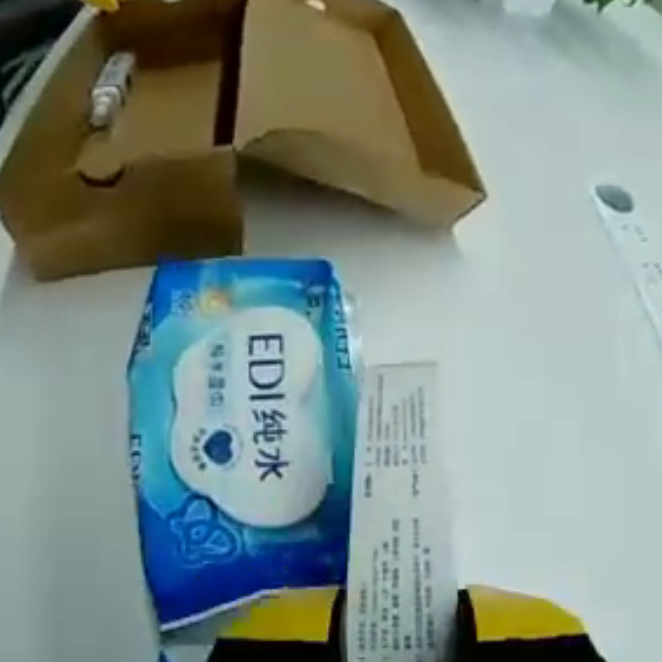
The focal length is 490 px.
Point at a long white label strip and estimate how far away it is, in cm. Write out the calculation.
Position in the image: (404, 588)
Opposite edges: (350, 546), (449, 546)
Size in pixels = 449 - 350 = 99 px
Actual size ~ 2.4 cm
Distance = focal length * actual size / size in pixels = 490 * 2.4 / 99 = 11.9 cm
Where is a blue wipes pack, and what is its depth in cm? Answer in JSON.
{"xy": [242, 372], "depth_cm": 22.9}
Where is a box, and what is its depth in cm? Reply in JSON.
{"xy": [294, 71], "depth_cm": 30.7}
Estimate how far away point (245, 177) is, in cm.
33.9
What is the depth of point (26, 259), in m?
0.246
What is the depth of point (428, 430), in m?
0.130
